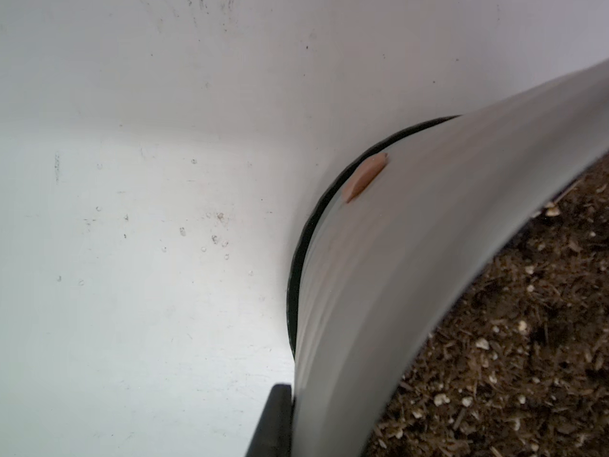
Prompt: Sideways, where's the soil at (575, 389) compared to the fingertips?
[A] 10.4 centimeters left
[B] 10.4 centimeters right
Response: B

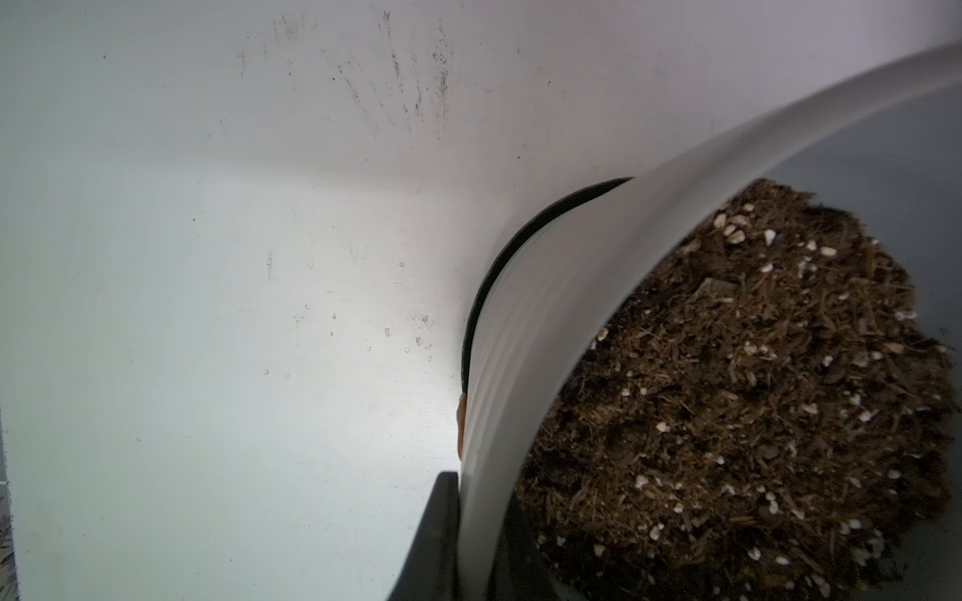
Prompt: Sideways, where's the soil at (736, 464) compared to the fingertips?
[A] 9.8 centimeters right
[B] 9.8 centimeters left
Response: A

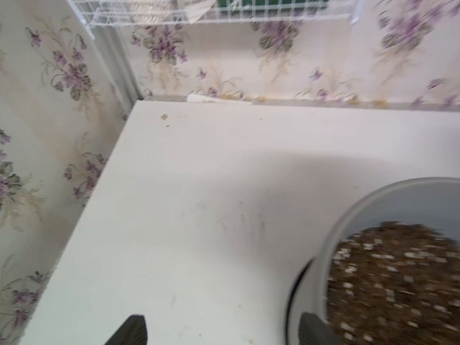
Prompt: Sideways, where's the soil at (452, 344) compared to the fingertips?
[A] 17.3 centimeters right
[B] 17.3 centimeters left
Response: A

